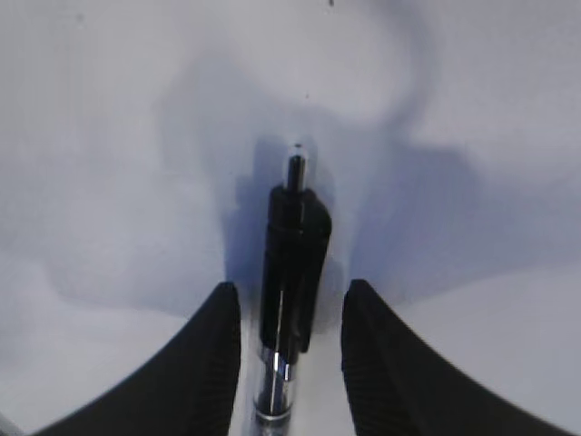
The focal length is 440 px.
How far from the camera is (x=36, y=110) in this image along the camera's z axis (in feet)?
0.35

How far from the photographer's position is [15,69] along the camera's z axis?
10.3 cm

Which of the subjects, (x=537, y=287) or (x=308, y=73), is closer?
(x=308, y=73)

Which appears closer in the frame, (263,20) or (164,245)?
(263,20)

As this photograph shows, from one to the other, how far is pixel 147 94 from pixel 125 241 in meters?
0.04

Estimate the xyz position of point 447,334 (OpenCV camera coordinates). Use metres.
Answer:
(0.045, 0.039, 0.130)

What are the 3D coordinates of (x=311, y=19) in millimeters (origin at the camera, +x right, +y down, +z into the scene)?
(4, -39, 97)

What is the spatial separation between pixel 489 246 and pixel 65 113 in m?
0.11

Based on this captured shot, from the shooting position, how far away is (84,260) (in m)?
0.12

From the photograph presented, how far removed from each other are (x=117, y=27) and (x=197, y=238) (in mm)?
54

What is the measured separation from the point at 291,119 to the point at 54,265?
77 millimetres

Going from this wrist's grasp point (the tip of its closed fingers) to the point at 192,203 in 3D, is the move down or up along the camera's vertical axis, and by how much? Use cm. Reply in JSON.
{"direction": "up", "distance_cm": 2.5}

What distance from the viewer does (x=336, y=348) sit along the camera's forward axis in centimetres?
13.3

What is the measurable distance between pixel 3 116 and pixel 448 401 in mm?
113

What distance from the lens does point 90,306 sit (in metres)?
0.13

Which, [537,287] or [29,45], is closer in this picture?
[29,45]

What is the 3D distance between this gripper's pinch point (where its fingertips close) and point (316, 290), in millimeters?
9

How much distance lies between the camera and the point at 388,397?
7.5cm

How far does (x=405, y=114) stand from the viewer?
0.10 meters

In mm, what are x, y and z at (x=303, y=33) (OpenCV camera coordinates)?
(3, -37, 98)

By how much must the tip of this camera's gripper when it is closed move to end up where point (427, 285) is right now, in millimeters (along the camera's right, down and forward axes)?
(38, -2, 2)

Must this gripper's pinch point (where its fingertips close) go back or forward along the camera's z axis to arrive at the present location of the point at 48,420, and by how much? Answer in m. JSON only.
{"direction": "forward", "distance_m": 0.025}

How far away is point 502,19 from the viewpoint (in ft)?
0.32

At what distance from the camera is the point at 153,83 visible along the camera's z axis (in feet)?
0.34

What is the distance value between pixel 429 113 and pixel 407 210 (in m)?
0.03
